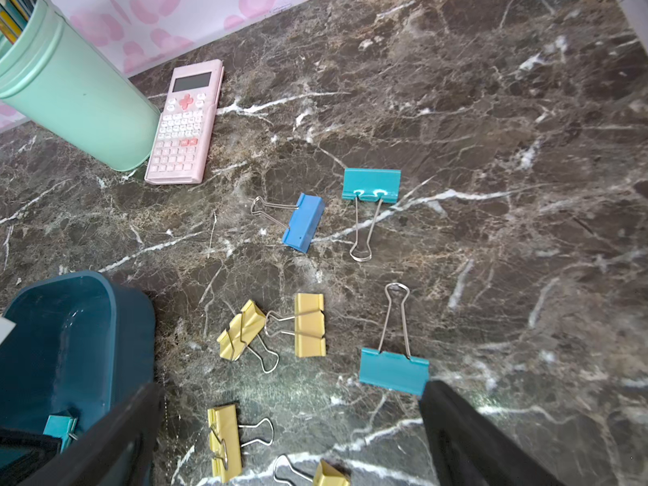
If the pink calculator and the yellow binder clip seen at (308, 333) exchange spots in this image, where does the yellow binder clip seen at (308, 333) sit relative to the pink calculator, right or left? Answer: left
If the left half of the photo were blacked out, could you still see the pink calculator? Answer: no
